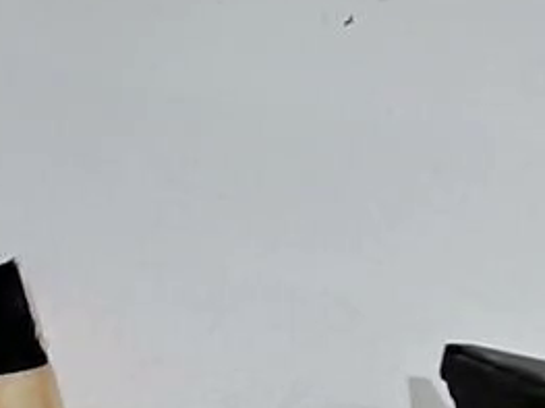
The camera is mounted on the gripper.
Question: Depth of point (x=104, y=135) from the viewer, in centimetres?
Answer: 14 centimetres

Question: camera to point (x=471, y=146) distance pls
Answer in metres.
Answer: 0.14 metres

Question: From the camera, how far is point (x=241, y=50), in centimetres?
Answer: 15 centimetres

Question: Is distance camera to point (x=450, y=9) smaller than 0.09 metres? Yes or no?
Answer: no

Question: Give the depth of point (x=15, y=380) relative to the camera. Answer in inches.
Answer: 4 inches

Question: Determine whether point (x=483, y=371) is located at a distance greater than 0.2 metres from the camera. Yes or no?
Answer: no

